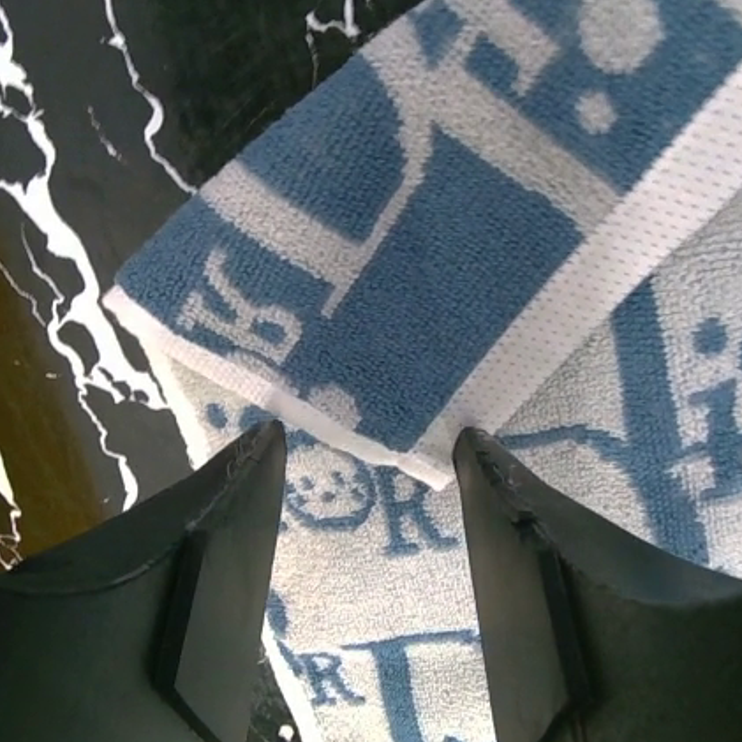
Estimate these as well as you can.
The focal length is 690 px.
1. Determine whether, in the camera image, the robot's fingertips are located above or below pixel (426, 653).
above
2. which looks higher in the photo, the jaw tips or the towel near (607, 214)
the towel near (607, 214)
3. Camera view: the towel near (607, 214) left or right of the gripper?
right
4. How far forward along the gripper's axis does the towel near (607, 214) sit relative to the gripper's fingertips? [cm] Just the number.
1.8
